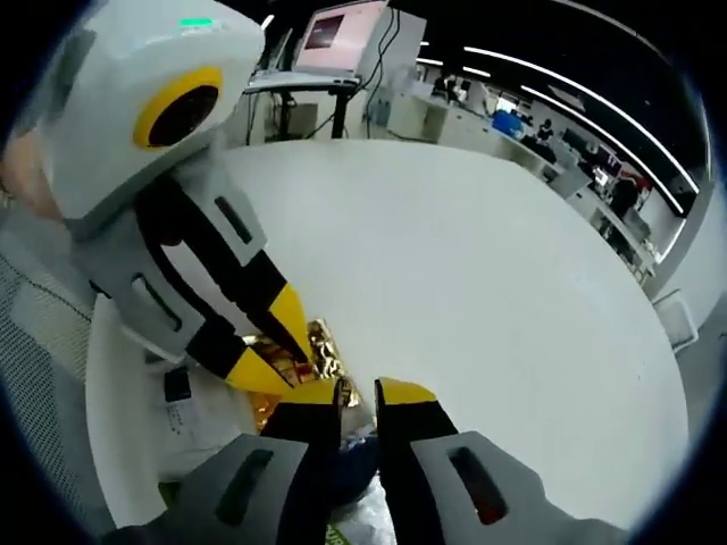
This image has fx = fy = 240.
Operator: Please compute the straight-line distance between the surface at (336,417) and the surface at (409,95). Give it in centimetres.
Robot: 369.4cm
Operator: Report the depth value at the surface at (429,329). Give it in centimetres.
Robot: 17.5cm
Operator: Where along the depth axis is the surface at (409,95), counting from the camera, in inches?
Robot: 104.2in
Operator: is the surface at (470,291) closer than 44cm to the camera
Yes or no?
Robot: yes
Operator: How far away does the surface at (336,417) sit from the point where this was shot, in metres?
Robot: 0.073m
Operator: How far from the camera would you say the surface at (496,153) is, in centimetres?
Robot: 192.6cm
